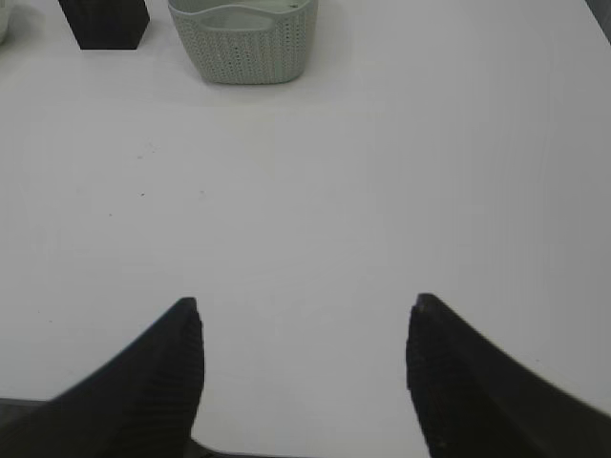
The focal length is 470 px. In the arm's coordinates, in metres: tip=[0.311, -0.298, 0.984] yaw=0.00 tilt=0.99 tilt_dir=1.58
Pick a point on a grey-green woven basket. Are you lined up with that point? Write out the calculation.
Grey-green woven basket: pixel (242, 43)
Where the gripper would land, going straight down: (306, 432)
Error right in the image ≈ -0.056 m
Error up in the image ≈ 0.357 m
Image right, in the arm's axes = (cos(yaw), sin(yaw)) = (cos(0.00), sin(0.00)) = (1.000, 0.000)
Image up, in the arm's axes = (-sin(yaw), cos(yaw)) = (0.000, 1.000)
Move = error right · image right + error up · image up = -0.056 · (1.000, 0.000) + 0.357 · (0.000, 1.000) = (-0.056, 0.357) m
New position = tip + move = (0.311, -0.298) + (-0.056, 0.357) = (0.255, 0.059) m
Distance to move = √((-0.056)² + 0.357²) = 0.361 m
Lined up (within 0.02 m)? 0.361 ≥ 0.02, so no
